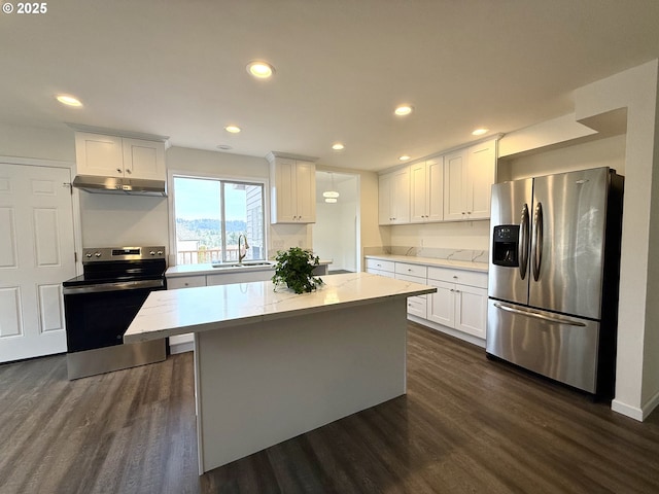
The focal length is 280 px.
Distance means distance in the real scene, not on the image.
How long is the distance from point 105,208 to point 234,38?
2.69 m

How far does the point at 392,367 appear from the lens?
2.21 m

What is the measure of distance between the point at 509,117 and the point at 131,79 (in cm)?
318

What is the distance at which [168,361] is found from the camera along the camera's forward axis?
9.43ft

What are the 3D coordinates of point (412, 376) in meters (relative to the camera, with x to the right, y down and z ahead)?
(0.77, 1.19, 2.54)

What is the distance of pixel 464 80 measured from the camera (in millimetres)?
1979

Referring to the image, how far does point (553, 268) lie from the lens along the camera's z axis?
2324 millimetres

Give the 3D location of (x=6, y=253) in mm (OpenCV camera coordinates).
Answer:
(-3287, 68, 2805)

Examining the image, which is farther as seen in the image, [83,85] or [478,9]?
[83,85]

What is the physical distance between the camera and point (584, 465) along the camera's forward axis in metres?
1.55

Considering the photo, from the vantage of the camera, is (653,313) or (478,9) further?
(653,313)

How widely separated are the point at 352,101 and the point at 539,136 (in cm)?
198

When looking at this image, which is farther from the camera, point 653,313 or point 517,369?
point 517,369

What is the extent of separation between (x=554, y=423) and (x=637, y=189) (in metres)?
1.70

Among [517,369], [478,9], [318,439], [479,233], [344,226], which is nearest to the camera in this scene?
[478,9]

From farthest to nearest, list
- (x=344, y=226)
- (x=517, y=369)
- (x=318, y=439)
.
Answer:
(x=344, y=226) → (x=517, y=369) → (x=318, y=439)

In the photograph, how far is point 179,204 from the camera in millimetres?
3562

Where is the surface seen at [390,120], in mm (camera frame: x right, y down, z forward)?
(599, -1233, 2693)

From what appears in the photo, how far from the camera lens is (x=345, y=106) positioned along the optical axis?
7.79 ft

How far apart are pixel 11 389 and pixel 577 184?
4960 mm

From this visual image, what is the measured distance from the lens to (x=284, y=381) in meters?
1.74

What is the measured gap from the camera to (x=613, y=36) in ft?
5.08

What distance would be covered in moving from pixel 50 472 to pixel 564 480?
279cm
